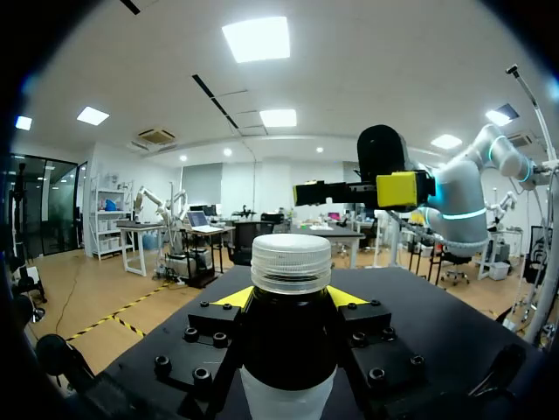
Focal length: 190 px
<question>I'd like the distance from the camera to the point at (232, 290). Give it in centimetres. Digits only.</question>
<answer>46.0</answer>
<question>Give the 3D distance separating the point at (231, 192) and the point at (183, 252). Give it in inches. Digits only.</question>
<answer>87.5</answer>
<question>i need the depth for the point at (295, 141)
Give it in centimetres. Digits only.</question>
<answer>315.3</answer>
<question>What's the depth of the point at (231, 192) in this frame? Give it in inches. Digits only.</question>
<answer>161.8</answer>
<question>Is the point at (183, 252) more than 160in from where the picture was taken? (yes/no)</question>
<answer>no</answer>
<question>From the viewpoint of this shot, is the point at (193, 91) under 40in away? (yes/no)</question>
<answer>no</answer>
